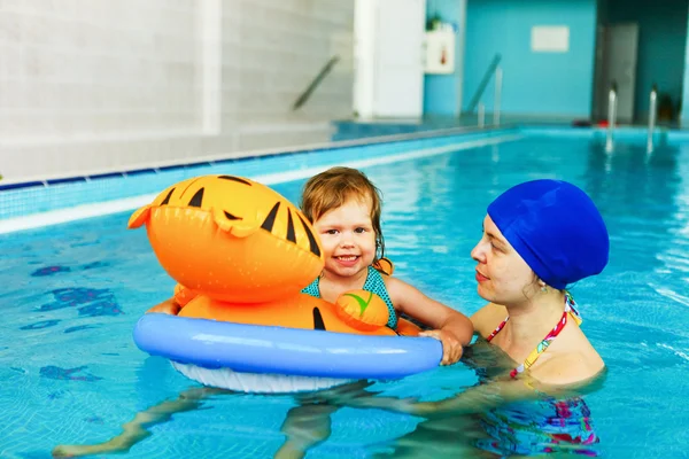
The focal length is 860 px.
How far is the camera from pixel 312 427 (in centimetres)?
215

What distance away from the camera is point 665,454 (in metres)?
2.21

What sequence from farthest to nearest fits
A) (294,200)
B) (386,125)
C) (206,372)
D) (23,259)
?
(386,125), (294,200), (23,259), (206,372)

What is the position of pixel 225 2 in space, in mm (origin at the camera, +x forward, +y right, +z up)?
(10094, -1400, 2671)

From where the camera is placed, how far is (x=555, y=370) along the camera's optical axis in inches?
91.3

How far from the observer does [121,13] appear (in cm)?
825

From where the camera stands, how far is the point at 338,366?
2.04 metres

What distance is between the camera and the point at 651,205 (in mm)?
7020

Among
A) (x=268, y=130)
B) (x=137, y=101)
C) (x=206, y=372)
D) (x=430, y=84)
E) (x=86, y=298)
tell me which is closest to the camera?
(x=206, y=372)

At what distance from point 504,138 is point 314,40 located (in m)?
4.18

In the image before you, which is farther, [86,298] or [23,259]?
[23,259]

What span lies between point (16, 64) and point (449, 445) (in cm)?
588

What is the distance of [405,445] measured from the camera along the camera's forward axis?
7.05 ft

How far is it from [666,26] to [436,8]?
6.98 meters

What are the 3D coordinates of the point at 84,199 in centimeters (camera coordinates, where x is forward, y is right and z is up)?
(624, -189, 22)

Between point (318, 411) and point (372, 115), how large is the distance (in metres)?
14.0

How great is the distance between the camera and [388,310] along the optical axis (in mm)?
2555

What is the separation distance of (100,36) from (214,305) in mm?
6389

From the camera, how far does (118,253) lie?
466cm

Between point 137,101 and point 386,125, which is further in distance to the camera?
point 386,125

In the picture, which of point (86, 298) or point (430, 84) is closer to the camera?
point (86, 298)

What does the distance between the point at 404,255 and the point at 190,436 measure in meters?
2.79

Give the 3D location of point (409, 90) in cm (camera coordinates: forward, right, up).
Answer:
(1644, 124, 268)
